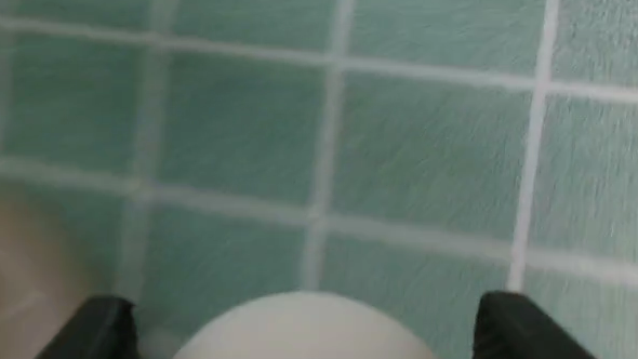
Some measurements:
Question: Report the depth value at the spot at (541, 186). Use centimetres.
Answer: 22.6 centimetres

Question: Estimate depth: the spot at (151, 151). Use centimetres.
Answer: 26.6 centimetres

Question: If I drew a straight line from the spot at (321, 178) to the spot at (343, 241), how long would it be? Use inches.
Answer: 0.6 inches

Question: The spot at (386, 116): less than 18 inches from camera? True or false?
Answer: True

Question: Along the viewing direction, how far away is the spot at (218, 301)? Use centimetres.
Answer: 25.9 centimetres

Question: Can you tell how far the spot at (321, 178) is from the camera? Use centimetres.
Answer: 24.5 centimetres

